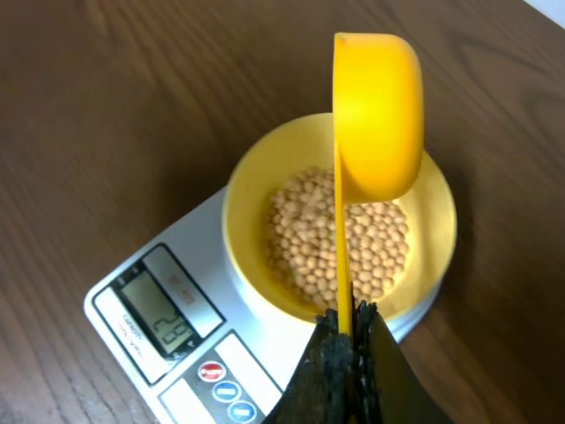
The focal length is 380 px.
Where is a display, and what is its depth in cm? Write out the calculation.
Location: (166, 323)
Endpoints: (133, 278), (180, 343)
Size in the image = √((180 − 133)² + (343 − 278)²) = 80 px
True size ≈ 5.0 cm
Depth = focal length × true size ÷ size in the image = 380 × 5.0 ÷ 80 = 23.8 cm
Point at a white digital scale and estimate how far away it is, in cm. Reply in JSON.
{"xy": [205, 345], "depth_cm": 22.4}
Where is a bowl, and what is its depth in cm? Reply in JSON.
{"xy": [293, 148], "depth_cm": 22.2}
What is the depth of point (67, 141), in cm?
28.8
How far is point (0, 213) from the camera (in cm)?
26.3
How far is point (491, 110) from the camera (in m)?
0.336
